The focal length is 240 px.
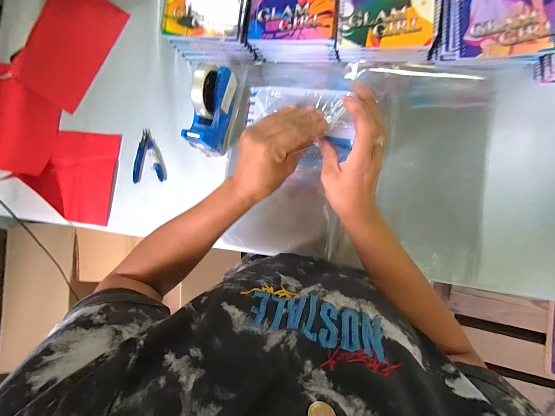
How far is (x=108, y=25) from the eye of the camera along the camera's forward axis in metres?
0.593

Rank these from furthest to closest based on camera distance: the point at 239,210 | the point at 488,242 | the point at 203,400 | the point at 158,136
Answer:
1. the point at 158,136
2. the point at 488,242
3. the point at 239,210
4. the point at 203,400

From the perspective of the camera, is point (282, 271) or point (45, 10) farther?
point (45, 10)

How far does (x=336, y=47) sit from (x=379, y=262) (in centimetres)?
35.9

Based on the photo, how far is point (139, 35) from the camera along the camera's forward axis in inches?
22.01

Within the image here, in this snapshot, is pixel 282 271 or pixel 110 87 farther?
pixel 110 87

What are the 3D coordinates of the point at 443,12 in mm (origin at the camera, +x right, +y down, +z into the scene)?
(269, -317, 386)

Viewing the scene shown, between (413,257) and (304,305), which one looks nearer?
(304,305)

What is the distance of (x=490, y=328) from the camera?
3.296ft

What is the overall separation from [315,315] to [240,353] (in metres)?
0.080

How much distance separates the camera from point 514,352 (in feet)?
3.144

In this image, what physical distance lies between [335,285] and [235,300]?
12.4 cm

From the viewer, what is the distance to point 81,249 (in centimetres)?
72.9

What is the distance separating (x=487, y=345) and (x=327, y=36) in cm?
130.6

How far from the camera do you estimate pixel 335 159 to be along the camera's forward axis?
0.936 ft

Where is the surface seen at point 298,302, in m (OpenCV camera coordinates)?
(0.021, 0.096, 0.247)

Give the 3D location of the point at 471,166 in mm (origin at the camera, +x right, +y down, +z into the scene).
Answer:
(351, -75, 434)

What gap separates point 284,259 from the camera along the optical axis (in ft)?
1.104

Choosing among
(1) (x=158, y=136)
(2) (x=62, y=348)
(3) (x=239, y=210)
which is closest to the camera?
(2) (x=62, y=348)

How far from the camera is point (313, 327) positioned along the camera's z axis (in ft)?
0.734

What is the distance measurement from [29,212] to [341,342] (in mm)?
792

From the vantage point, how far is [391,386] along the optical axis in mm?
180

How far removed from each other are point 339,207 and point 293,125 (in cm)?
10.9
